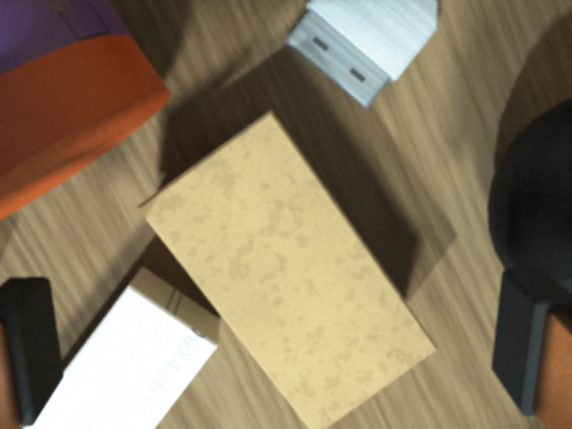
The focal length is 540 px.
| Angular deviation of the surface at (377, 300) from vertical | 90 deg |
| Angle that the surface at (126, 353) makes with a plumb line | 90 deg |
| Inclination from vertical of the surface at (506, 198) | 2 deg |
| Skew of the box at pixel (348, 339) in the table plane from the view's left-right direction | 55 deg |
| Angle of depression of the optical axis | 80 deg |
